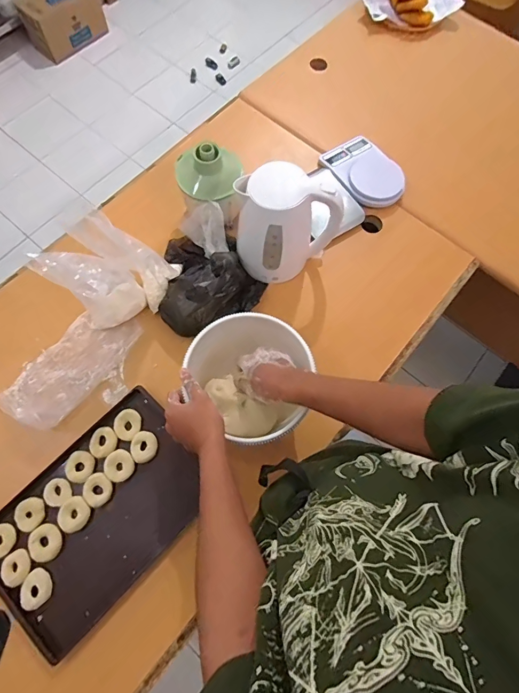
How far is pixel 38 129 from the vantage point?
1770 mm

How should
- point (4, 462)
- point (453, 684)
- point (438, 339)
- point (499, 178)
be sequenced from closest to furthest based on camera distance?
point (453, 684), point (4, 462), point (499, 178), point (438, 339)

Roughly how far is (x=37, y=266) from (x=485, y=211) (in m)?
1.167

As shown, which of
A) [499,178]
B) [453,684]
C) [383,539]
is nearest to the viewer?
[453,684]

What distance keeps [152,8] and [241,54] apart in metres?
0.496

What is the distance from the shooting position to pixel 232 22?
198.9 centimetres

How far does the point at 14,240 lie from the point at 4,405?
1.189m

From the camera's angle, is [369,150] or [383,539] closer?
[383,539]

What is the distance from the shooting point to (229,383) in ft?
2.179

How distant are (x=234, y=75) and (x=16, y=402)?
6.446 feet

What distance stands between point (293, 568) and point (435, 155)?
1170 millimetres

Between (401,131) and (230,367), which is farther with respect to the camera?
(401,131)

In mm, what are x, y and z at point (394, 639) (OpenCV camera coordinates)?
(78, 169, 230)

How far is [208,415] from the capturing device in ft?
1.808

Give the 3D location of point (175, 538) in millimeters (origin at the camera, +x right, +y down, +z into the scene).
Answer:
(-147, 334, 682)

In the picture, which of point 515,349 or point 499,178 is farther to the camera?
point 515,349

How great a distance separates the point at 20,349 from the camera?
0.793 meters

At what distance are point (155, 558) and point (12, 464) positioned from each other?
307 mm

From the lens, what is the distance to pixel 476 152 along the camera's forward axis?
1066 mm

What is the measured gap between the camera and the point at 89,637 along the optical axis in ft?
2.046

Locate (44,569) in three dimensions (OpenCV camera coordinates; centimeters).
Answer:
(-35.0, 36.1, 63.1)

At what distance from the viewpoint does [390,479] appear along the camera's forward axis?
1.345ft

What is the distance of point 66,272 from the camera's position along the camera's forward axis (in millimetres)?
572
